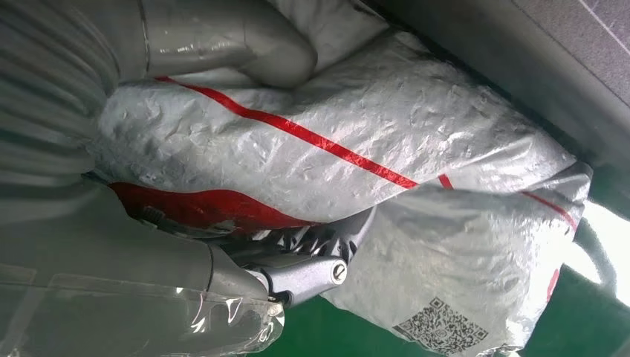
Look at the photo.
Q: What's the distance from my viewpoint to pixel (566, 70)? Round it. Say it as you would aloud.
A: Ten centimetres
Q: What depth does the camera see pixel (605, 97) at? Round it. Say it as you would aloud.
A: Eleven centimetres
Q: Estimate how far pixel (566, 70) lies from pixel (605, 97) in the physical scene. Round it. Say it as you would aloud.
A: Two centimetres
